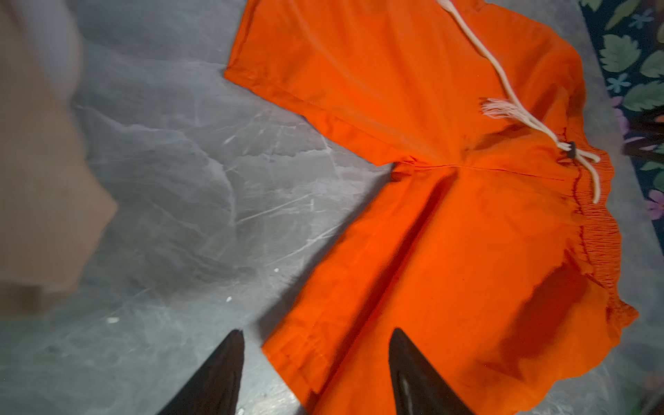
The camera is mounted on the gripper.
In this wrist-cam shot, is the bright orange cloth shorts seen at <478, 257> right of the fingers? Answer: Yes
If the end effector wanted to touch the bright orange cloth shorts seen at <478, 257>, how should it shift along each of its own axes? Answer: Right: 17.5 cm, then down: 6.7 cm, then forward: 13.8 cm
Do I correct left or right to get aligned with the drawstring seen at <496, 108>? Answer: Right
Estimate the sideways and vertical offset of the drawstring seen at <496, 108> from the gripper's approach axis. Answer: Right: 23.6 cm, then up: 6.3 cm
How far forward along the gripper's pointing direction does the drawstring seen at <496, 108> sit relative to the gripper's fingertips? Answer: Approx. 25.9 cm
